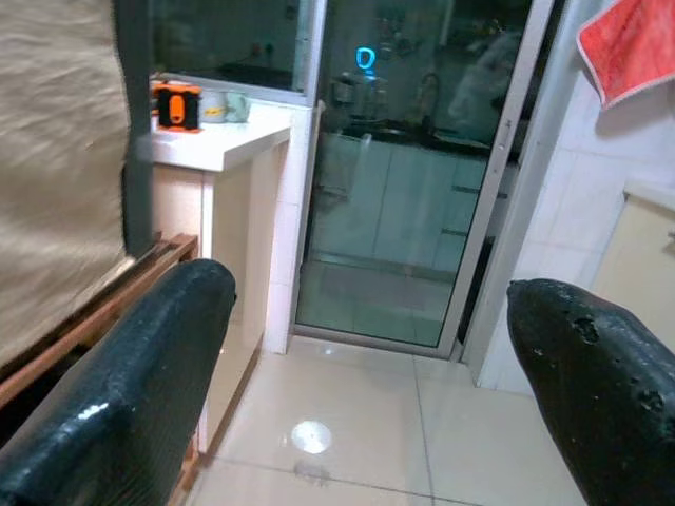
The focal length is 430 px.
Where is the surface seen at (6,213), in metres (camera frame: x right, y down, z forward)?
(-0.300, -0.031, 0.385)

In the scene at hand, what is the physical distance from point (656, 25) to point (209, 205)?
1.000 m

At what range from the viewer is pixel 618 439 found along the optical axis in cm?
6.6

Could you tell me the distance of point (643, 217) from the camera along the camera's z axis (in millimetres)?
1036

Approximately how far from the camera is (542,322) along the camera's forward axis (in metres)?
0.084

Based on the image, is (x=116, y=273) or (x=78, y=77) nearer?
(x=78, y=77)

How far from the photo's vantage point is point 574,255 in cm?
118.2

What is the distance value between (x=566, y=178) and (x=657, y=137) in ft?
0.700

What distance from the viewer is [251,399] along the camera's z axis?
1.263 m

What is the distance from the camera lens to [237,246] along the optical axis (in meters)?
0.969

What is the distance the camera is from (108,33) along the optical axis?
0.483 m

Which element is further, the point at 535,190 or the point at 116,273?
the point at 535,190

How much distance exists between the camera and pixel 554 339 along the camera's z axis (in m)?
0.080

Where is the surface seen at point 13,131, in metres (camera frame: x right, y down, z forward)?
(-0.284, -0.102, 0.372)

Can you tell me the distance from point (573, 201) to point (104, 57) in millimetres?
1103

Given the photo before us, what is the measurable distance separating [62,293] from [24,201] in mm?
114

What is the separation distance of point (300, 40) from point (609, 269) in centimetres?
105.2

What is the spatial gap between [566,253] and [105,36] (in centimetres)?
116.5

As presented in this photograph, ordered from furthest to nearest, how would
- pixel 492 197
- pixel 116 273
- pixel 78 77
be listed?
pixel 492 197 → pixel 116 273 → pixel 78 77

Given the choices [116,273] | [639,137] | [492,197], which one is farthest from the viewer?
[492,197]

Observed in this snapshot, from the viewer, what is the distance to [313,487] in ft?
3.390

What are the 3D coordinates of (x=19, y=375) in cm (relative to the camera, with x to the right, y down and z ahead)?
(-31.4, 12.6, 41.8)

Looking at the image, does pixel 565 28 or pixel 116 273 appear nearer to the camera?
pixel 116 273
